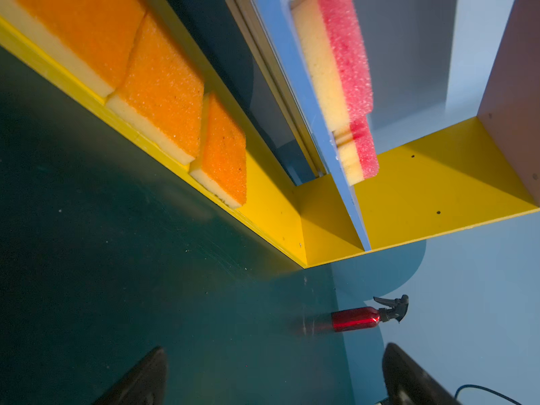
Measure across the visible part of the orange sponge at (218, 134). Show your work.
True span: about 10.7 cm
Edges: (218, 100), (218, 196)
Span in pixels = 196 - 100 = 96 px
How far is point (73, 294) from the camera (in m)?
0.123
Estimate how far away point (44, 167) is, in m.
0.126
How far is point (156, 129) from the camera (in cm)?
16.7
